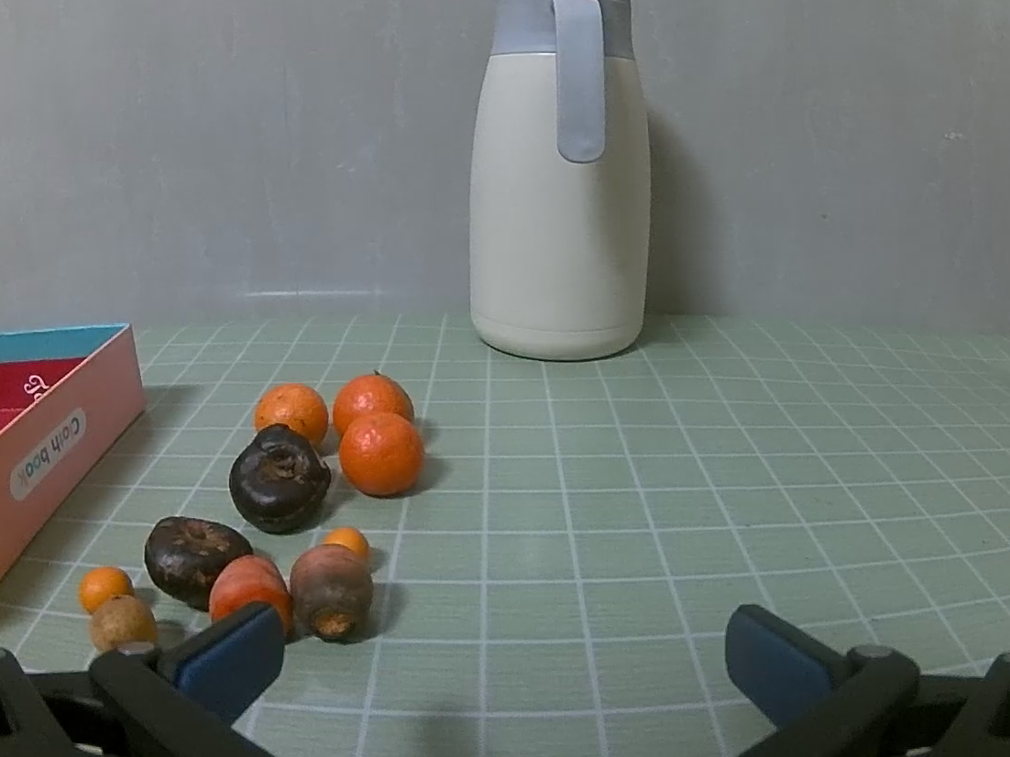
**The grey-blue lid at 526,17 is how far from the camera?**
37.2 cm or so.

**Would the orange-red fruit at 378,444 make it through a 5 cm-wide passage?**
yep

